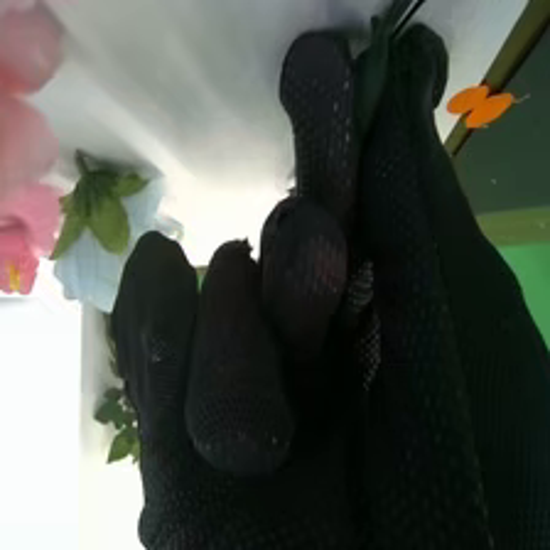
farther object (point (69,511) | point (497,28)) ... Point (69,511)
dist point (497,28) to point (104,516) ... 11 ft
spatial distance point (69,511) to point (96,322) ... 3 ft
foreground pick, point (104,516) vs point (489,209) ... Point (489,209)
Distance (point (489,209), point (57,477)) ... 10 ft
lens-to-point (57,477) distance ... 8 ft
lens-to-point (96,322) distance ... 8 ft
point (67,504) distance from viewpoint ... 8 ft
